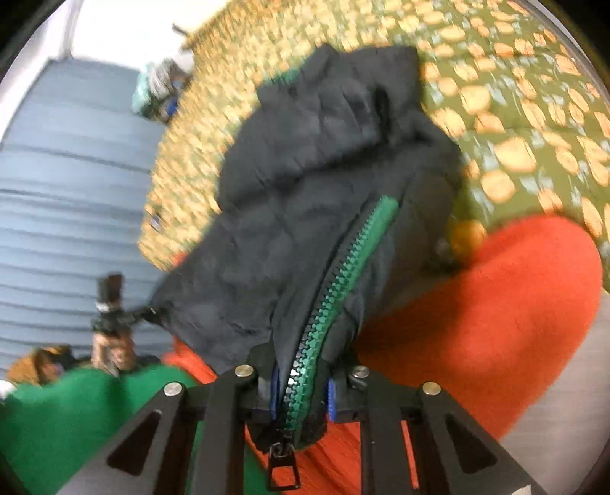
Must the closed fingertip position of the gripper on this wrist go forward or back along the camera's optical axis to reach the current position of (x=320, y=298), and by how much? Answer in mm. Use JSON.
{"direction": "back", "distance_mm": 28}

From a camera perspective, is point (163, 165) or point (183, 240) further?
point (163, 165)

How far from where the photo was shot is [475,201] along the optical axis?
0.175m

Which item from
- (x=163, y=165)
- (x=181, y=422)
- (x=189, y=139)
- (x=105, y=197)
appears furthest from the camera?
(x=105, y=197)

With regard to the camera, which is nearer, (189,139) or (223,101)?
(223,101)

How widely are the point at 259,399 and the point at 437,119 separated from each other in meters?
0.319

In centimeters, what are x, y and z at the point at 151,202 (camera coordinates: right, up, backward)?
(-90.3, 37.0, -117.5)

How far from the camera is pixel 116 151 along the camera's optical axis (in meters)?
1.450

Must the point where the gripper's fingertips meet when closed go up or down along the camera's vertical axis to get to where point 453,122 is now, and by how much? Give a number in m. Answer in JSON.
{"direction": "up", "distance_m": 0.202}

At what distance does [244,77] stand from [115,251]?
174.6 cm

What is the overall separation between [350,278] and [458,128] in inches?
9.54

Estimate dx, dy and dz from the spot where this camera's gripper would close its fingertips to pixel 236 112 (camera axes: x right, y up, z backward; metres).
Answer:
(-0.192, 0.490, -0.448)

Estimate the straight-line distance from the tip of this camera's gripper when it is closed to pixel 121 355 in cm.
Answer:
45.4

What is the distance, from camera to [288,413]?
7.8cm

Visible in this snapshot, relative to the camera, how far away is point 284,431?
0.076 m

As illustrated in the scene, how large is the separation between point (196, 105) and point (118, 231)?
130.0 cm

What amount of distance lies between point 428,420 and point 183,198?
0.889 metres

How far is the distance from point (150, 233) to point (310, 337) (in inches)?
50.42

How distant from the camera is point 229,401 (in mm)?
62

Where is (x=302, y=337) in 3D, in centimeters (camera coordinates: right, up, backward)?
(0.1, -3.0, -9.3)

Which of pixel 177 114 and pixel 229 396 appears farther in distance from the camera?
pixel 177 114

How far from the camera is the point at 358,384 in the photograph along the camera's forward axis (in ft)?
0.245

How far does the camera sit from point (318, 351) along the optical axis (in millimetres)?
90

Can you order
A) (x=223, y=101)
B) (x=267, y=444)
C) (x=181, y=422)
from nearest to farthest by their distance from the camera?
(x=181, y=422)
(x=267, y=444)
(x=223, y=101)

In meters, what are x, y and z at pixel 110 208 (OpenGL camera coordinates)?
(-1.633, 0.472, -1.479)

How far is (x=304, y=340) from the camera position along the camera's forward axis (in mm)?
92

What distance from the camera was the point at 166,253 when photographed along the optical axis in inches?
32.28
